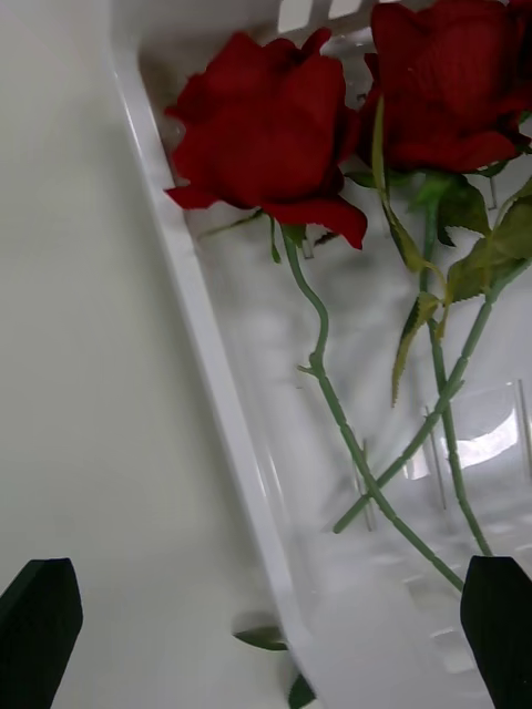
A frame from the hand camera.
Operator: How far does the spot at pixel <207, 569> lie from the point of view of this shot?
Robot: 0.29 metres, roughly.
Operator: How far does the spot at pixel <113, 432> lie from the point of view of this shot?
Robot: 0.26 metres, roughly.
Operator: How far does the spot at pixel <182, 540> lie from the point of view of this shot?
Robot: 0.28 metres, roughly.
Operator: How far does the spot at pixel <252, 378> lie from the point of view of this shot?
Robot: 0.26 metres, roughly.
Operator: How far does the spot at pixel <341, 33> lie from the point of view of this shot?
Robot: 0.22 metres, roughly.
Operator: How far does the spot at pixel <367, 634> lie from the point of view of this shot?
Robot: 0.25 metres, roughly.
